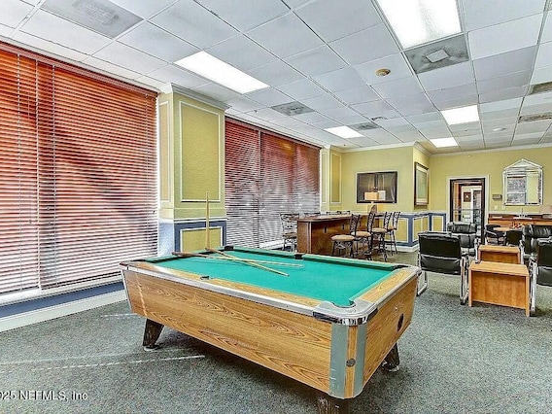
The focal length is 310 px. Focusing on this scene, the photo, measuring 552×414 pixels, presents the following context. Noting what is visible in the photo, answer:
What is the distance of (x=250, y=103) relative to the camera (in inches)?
198

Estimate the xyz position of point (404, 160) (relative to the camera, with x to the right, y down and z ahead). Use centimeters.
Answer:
(337, -121, 796)

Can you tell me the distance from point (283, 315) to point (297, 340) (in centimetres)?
14

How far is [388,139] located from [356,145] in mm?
962

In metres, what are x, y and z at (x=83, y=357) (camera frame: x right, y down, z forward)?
(-1.56, 1.22, 2.59)

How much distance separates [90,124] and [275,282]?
3.26m

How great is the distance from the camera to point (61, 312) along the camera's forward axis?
140 inches

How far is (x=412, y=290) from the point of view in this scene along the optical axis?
2088mm

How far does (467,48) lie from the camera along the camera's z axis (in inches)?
123

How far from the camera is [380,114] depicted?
216 inches

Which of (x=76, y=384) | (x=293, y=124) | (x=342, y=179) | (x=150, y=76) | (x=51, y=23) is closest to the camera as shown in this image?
(x=76, y=384)

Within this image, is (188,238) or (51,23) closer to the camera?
(51,23)

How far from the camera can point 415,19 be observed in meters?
2.69

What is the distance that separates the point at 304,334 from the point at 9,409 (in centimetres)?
193

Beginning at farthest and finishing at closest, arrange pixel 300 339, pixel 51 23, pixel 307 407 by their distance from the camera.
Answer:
pixel 51 23 → pixel 307 407 → pixel 300 339

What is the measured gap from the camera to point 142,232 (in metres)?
4.41

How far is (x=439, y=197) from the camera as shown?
946 cm

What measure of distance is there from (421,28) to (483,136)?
5.50 metres

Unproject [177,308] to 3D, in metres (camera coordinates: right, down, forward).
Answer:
(-0.67, 0.70, 2.16)

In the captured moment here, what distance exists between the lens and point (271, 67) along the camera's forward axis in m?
3.72

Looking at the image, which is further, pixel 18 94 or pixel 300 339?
pixel 18 94

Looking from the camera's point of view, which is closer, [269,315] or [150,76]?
[269,315]

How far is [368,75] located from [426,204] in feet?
21.0
